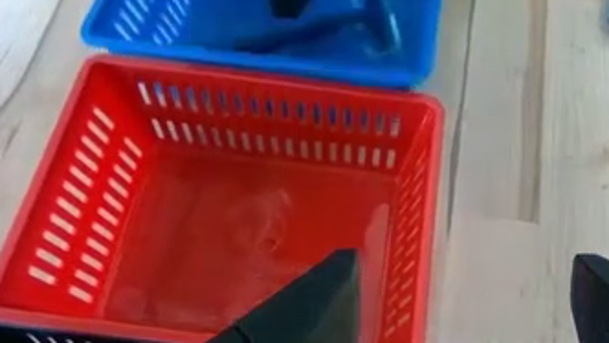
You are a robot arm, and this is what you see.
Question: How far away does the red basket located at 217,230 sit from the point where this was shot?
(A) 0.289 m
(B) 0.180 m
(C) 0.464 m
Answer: (A) 0.289 m

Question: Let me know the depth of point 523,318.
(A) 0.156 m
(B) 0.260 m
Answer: (B) 0.260 m

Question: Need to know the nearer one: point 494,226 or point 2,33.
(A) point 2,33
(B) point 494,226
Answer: (B) point 494,226

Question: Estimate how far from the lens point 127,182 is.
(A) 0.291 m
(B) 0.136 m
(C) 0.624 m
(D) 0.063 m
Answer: (A) 0.291 m

